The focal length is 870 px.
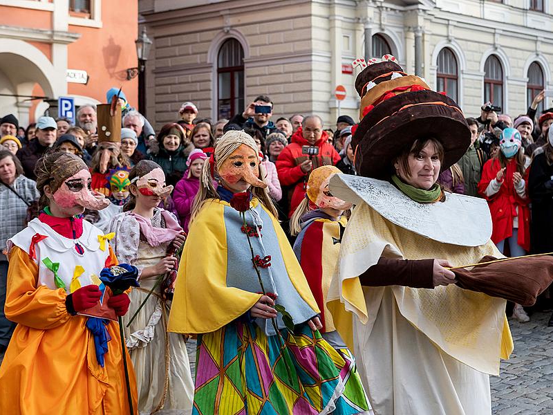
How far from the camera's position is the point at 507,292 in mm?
3662

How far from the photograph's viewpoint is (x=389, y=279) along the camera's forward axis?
3.84 metres

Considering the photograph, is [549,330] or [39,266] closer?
[39,266]

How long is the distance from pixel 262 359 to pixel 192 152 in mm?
4275

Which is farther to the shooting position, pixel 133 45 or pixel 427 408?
pixel 133 45

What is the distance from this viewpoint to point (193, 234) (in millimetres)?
4353

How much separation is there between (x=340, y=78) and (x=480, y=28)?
7.33 meters

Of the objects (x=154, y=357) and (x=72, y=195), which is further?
(x=154, y=357)

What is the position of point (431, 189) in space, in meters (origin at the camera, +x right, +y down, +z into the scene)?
(0.74, -0.09, 4.13)

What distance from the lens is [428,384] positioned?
12.9 feet

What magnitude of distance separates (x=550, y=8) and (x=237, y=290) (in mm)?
31061

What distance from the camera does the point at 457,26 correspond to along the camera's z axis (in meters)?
29.1

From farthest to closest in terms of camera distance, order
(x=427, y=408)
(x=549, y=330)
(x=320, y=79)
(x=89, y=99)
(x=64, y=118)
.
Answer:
(x=320, y=79) > (x=89, y=99) > (x=64, y=118) > (x=549, y=330) > (x=427, y=408)

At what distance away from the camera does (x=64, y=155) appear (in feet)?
15.1

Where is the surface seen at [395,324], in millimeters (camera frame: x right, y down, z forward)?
(555, 545, 4041)

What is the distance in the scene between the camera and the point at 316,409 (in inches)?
164

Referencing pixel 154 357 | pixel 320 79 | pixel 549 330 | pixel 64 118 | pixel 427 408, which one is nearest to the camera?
pixel 427 408

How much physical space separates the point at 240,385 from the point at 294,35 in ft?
71.3

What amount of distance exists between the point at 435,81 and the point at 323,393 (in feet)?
81.2

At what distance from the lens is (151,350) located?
18.4 feet

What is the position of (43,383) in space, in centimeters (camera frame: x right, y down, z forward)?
(-115, 87, 427)

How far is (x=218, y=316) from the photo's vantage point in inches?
164

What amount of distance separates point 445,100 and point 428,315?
1.01 metres
